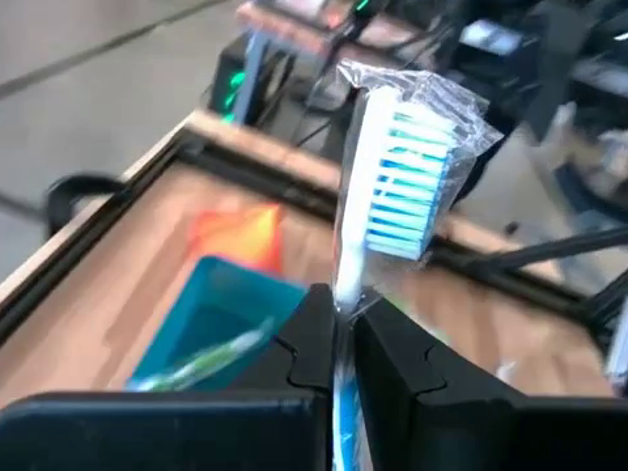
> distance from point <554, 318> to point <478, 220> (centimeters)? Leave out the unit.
221.1
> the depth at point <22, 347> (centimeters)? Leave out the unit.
36.5
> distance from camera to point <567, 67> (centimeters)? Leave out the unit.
22.1
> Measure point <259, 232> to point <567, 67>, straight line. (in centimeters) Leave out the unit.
35.0
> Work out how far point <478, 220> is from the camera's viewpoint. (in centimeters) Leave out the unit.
279.6
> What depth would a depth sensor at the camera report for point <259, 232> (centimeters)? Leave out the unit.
49.9
